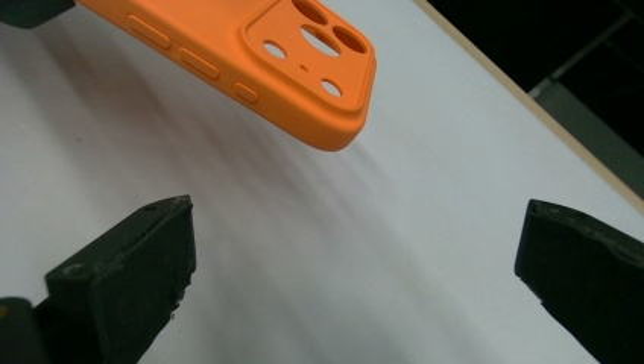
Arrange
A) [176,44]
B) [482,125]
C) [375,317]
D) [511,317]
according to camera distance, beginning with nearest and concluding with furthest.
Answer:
[176,44]
[375,317]
[511,317]
[482,125]

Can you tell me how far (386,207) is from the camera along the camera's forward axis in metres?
0.191

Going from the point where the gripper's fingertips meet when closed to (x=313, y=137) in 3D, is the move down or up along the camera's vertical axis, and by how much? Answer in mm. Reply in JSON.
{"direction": "up", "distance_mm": 20}

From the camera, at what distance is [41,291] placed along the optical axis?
110mm

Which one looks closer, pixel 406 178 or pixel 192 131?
pixel 192 131

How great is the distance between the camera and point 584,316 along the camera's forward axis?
0.237 feet

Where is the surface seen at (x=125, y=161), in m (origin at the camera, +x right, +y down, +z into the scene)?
(-0.087, -0.009, 0.145)

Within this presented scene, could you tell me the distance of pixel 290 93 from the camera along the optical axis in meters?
0.095

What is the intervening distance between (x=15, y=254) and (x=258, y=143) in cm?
10.8

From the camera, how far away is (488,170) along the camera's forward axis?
253mm

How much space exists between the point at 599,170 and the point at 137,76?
0.471 metres

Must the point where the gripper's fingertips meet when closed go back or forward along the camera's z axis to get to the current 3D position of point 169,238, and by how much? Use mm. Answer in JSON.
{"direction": "back", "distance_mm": 44}

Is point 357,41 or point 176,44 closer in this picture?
point 176,44

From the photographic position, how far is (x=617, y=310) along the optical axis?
0.066m

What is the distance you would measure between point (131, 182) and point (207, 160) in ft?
0.114

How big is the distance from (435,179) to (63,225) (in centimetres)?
20.0

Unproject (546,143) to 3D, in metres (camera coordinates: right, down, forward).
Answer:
(0.218, -0.037, 0.319)

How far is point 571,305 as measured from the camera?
0.075 metres

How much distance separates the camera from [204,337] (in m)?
0.121

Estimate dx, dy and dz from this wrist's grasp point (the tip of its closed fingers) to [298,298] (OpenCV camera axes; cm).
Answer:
(-1.9, 4.4, 3.0)

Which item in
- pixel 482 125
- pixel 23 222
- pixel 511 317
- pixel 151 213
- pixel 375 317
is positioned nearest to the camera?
pixel 151 213

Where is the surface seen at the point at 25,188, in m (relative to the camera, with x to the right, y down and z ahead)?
(-0.113, 0.003, 0.124)

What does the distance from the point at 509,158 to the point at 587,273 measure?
231mm

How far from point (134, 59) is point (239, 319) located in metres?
0.148

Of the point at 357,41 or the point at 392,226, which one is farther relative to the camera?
the point at 392,226

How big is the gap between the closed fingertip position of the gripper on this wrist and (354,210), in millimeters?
70

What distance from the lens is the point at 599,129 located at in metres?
1.280
